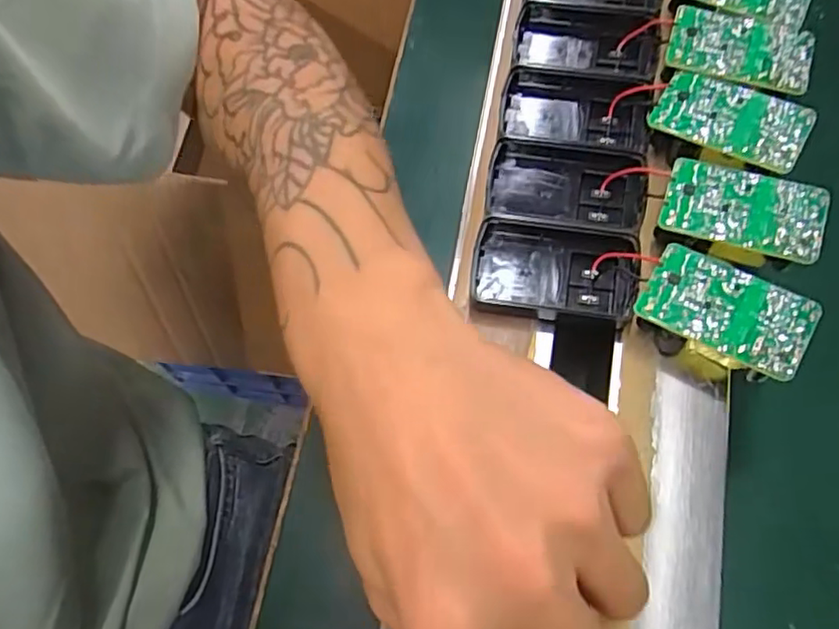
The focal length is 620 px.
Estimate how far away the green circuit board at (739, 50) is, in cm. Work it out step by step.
Endpoints: (669, 34), (812, 66)
Physical size ~ 6.7 cm
Size in pixels = sqrt((812 - 669)**2 + (66 - 34)**2) = 147 px
Depth = focal length * physical size / size in pixels = 620 * 6.7 / 147 = 28.3 cm
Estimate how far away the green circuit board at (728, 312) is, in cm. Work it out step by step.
Endpoints: (646, 281), (806, 351)
Physical size ~ 7.1 cm
Size in pixels = sqrt((806 - 646)**2 + (351 - 281)**2) = 175 px
Depth = focal length * physical size / size in pixels = 620 * 7.1 / 175 = 25.2 cm
